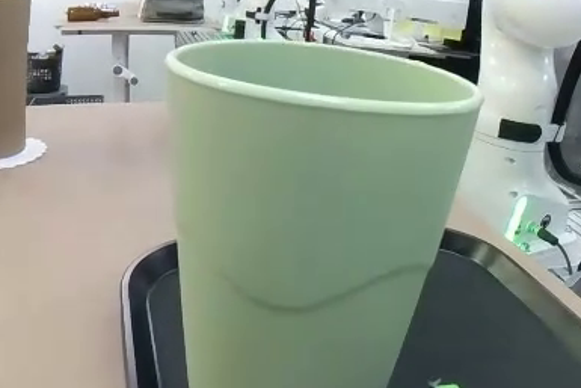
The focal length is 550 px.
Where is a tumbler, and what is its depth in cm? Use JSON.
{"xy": [319, 286], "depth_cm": 12.9}
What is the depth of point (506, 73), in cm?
63.8
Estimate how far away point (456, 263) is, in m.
0.38
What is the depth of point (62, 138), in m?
0.55
